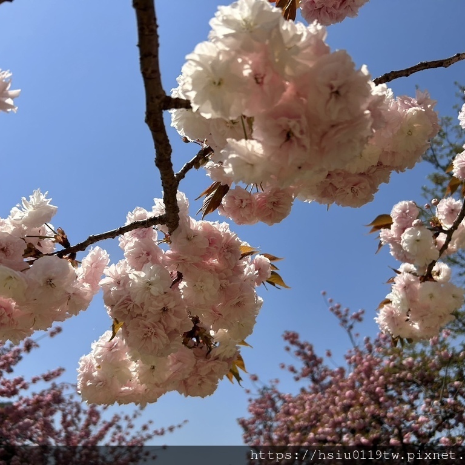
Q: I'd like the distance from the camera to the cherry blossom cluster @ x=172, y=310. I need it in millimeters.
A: About 506 millimeters.
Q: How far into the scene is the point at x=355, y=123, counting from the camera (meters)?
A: About 0.352 meters.
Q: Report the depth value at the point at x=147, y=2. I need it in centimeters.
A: About 36.1 centimeters.
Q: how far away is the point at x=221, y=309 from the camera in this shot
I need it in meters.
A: About 0.536 meters.
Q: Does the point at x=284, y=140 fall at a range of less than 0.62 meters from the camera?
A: Yes.
